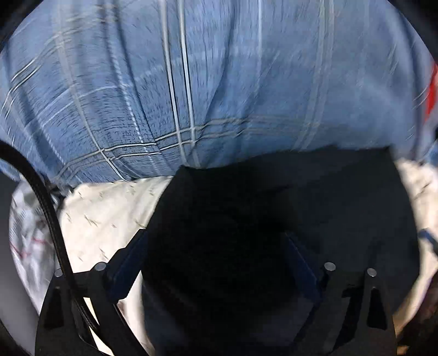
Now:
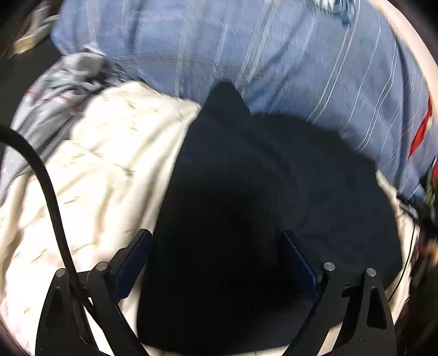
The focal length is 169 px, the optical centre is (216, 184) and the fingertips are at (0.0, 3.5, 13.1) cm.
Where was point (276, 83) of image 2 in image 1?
[234, 128]
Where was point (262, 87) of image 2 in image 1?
[216, 143]
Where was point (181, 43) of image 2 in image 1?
[92, 137]
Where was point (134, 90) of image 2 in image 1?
[86, 192]
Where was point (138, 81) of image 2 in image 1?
[84, 184]
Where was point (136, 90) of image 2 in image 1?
[89, 191]
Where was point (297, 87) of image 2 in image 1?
[268, 118]
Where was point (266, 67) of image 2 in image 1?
[208, 112]
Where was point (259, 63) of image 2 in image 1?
[195, 113]
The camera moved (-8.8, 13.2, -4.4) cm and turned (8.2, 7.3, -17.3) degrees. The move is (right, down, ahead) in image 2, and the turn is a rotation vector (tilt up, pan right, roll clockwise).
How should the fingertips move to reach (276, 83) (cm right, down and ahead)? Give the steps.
Same point in image 1: (234, 128)
Lens distortion: too large to triangulate
Depth by eye ≈ 22.4 cm
Right of the camera ≈ 9.7 cm
Down from the camera ≈ -16.2 cm
From the fingertips = (right, down, depth) − fingertips = (9.7, -16.2, 22.4) − (0.0, 3.5, 13.1) = (9.7, -19.7, 9.3) cm
Between the fingers? no
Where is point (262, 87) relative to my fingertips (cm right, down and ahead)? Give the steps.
Same point in image 1: (216, 143)
Lens distortion: too large to triangulate
Depth by eye ≈ 23.2 cm
Right of the camera ≈ 7.4 cm
Down from the camera ≈ -15.4 cm
From the fingertips = (right, down, depth) − fingertips = (7.4, -15.4, 23.2) − (0.0, 3.5, 13.1) = (7.4, -18.9, 10.1) cm
Between the fingers? no
